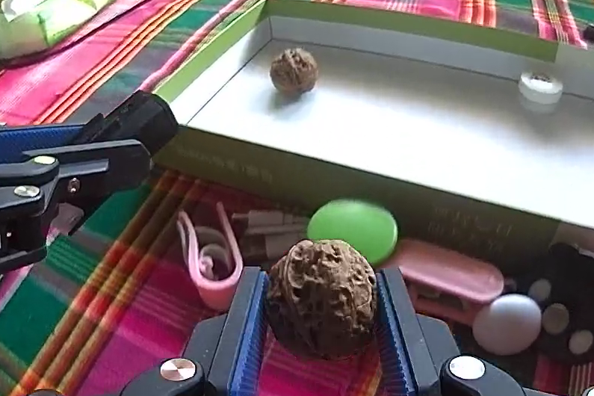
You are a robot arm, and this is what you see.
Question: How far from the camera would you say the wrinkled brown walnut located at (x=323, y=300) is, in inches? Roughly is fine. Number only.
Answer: 4

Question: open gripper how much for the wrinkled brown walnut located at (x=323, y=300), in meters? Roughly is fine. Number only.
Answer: 0.03

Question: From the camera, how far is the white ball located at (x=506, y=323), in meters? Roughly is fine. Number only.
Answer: 0.15

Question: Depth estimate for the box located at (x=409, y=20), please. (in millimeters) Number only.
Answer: 282

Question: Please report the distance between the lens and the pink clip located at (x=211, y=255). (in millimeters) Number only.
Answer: 185

